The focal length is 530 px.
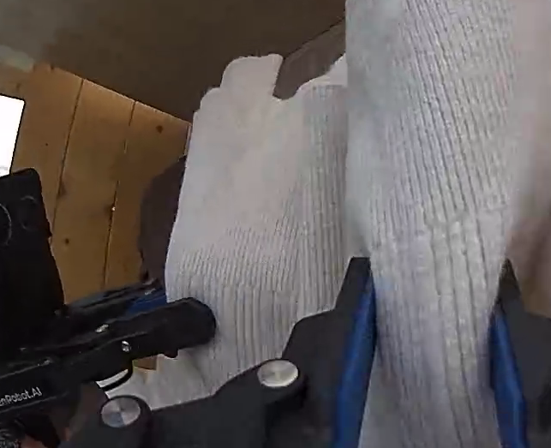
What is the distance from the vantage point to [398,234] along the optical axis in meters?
0.114

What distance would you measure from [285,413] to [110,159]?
2.483 feet

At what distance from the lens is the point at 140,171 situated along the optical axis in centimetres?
79.5

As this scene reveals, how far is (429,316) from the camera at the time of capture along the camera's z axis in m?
0.105

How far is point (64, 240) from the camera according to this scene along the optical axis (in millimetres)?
776

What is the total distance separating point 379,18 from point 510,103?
1.69 inches

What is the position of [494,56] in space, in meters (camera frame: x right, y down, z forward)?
(0.050, -0.039, 0.112)

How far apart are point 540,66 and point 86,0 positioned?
0.477m

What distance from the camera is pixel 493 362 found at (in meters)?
0.095

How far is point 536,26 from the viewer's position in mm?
116

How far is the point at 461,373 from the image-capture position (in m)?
0.102

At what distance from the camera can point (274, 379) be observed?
87 mm

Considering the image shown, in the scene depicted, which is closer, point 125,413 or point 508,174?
point 125,413

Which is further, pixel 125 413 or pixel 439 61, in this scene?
pixel 439 61

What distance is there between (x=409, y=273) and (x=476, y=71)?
49 millimetres

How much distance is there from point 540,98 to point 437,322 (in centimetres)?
6.1

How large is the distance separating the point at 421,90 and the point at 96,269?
0.753 meters

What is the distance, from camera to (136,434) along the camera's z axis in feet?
0.260

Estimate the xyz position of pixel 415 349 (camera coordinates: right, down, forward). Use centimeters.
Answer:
(2.8, 2.7, 10.7)

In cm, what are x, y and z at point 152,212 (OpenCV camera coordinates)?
(-13.8, -1.0, 58.8)
